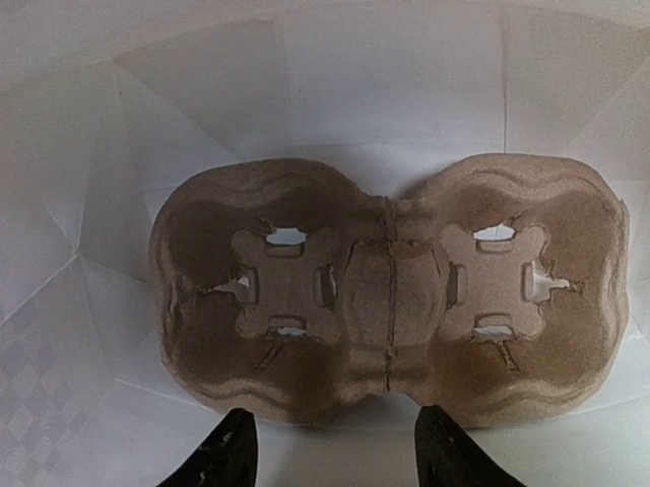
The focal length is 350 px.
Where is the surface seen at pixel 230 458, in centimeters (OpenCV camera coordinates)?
(-2.6, 5.6, 7.4)

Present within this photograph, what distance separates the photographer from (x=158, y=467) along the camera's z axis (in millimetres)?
149

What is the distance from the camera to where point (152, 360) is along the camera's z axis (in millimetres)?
187

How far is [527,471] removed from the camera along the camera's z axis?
12.3 centimetres

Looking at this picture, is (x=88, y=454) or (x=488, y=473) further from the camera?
(x=88, y=454)

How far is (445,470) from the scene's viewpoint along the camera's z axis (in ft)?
0.232

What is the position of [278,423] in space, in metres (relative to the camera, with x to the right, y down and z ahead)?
(-0.026, 0.093, 0.158)

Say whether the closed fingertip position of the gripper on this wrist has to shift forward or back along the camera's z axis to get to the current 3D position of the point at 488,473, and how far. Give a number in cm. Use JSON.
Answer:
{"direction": "back", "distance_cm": 3.7}

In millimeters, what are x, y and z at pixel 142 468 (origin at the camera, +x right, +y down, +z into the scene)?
(-108, 131, 149)

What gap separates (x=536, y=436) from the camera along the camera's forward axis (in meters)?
0.131

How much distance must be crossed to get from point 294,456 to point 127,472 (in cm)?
10.6

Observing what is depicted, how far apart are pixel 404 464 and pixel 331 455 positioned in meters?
0.036

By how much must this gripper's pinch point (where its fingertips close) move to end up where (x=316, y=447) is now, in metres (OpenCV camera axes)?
(-0.008, 0.047, 0.057)

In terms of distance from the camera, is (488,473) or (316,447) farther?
(316,447)

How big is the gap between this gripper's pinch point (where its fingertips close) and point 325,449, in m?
0.074

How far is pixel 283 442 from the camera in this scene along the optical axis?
0.152 meters

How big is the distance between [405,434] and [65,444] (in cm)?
22.2

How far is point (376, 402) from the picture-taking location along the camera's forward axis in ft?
0.518

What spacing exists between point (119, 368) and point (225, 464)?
16.2 cm

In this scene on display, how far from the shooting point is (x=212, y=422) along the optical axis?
0.532 ft

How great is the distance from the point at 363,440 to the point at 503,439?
70 millimetres

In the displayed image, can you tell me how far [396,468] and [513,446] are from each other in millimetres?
59

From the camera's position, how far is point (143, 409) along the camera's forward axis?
169 mm
